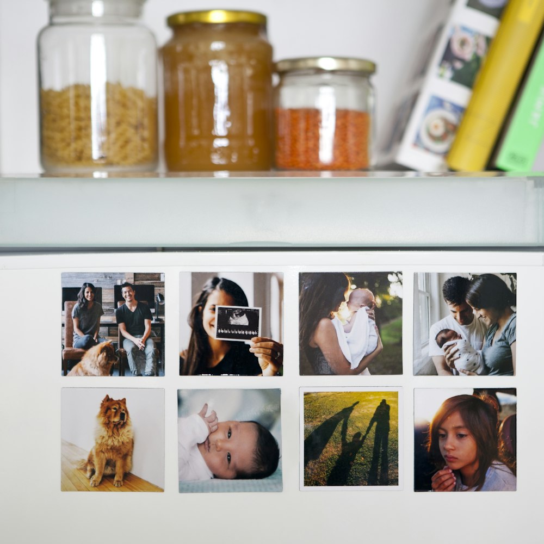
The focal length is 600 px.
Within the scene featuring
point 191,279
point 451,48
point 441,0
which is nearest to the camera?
point 191,279

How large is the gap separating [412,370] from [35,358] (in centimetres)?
32

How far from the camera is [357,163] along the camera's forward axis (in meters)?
0.68

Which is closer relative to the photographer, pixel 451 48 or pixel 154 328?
pixel 154 328

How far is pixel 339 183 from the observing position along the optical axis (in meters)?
0.52

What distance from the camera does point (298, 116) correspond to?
0.68m

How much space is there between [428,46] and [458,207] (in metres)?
0.32

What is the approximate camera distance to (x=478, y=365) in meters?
0.51

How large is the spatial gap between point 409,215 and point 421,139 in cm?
21

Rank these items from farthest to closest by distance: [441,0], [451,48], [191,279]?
[441,0], [451,48], [191,279]

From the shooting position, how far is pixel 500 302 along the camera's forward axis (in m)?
0.51

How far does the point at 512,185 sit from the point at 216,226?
262 mm

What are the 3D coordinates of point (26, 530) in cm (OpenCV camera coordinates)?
(-21, 22, 51)

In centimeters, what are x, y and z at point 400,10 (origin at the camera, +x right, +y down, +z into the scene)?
(18, -38, 87)

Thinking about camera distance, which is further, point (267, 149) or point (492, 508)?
point (267, 149)

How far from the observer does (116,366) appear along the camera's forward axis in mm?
507

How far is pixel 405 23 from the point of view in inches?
34.1

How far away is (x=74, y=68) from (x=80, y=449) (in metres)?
0.42

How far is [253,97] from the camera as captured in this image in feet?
2.30

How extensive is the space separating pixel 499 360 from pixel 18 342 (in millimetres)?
408

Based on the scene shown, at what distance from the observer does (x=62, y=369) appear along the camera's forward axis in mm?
509

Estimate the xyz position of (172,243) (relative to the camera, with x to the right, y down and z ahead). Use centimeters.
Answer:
(-9, -3, 53)
